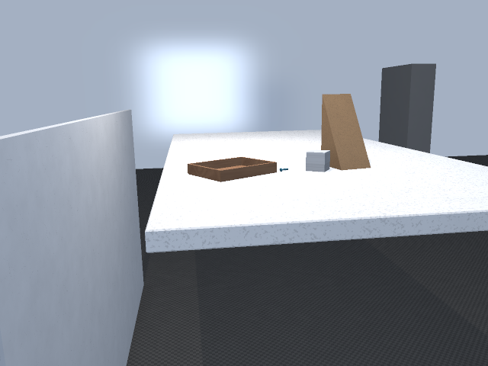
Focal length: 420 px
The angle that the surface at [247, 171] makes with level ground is 90°.
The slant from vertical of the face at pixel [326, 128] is 1°.
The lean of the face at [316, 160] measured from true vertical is 0°.
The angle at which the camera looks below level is 12°.
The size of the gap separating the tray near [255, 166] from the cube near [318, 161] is 6 cm.
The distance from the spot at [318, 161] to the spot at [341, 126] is 11 cm.
